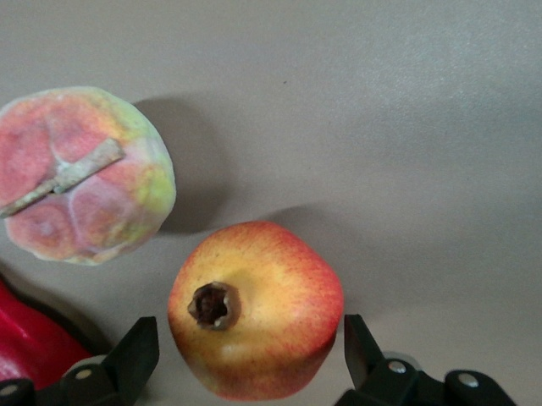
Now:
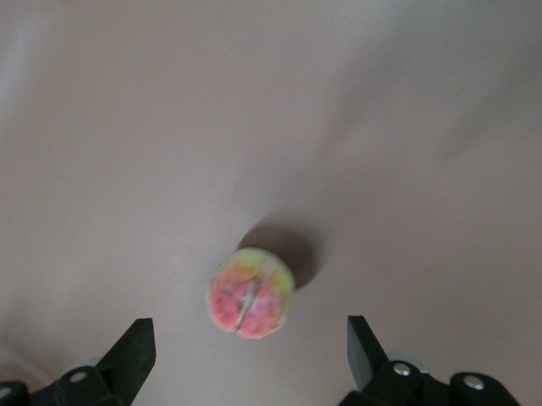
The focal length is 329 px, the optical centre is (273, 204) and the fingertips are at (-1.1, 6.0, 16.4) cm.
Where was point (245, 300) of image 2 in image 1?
[69, 171]
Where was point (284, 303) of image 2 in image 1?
[136, 225]
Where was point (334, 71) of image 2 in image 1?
out of view
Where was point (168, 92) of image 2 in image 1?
out of view
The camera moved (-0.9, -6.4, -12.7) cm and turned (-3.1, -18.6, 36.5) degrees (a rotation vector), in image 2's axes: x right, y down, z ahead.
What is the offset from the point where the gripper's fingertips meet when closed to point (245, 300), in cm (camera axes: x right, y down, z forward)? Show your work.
In image 1: (69, 171)
Lens distortion: small
Without the rotation = (69, 171) rotated by (3.1, 18.6, -36.5) degrees = (202, 241)
Shift in y = 241 - 300 = -59 px
Pixels from centre = 241 - 204 = 37 px
Depth = (focal length × move down - pixels from centre × move ahead) / shift = (329 × (-6.4) - 37 × (-12.7)) / (-59) = (-2105.6 - (-469.9)) / (-59) = -1635.7 / (-59) = 27.7 cm
Right of the camera = (x - centre x) × depth / focal length = (245 - 273) × 27.7 / 329 = -2.4 cm
Down from the camera = (y - centre y) × depth / focal length = (300 - 204) × 27.7 / 329 = 8.1 cm
Offset = (right, down, depth) - fingertips = (-2.4, 8.1, 27.7) - (-1.1, 6.0, 16.4) = (-1.3, 2.1, 11.3) cm
If I closed now, would that point be between the fingertips? no
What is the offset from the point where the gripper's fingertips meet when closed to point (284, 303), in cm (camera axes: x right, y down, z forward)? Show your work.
In image 1: (136, 225)
Lens distortion: small
Without the rotation = (136, 225) rotated by (3.1, 18.6, -36.5) degrees = (274, 248)
Shift in y = 248 - 303 = -55 px
Pixels from centre = 248 - 204 = 44 px
Depth = (focal length × move down - pixels from centre × move ahead) / shift = (329 × (-6.4) - 44 × (-12.7)) / (-55) = (-2105.6 - (-558.8)) / (-55) = -1546.8 / (-55) = 28.1 cm
Right of the camera = (x - centre x) × depth / focal length = (284 - 273) × 28.1 / 329 = 0.9 cm
Down from the camera = (y - centre y) × depth / focal length = (303 - 204) × 28.1 / 329 = 8.5 cm
Offset = (right, down, depth) - fingertips = (0.9, 8.5, 28.1) - (-1.1, 6.0, 16.4) = (2.0, 2.5, 11.7) cm
If I closed now, would that point be between the fingertips? no
